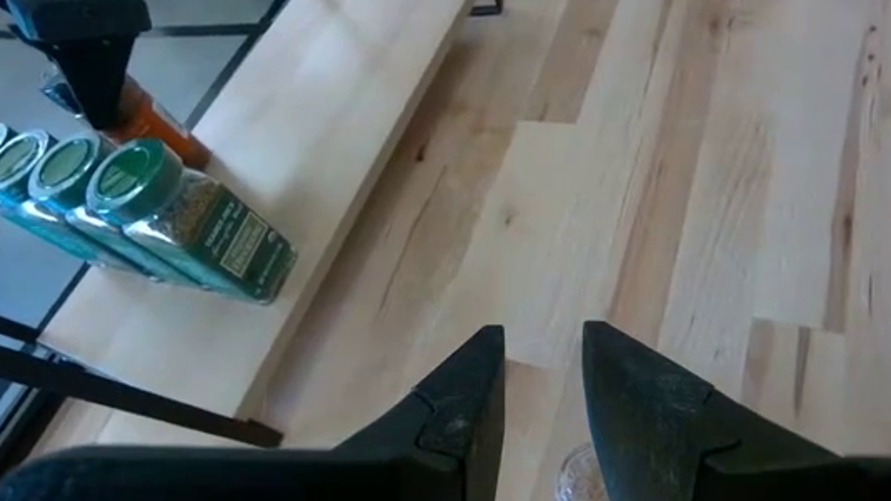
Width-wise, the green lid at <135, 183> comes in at 4.4 cm.
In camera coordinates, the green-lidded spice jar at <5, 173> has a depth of 28.9 cm.
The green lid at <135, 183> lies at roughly 25.0 cm from the camera.
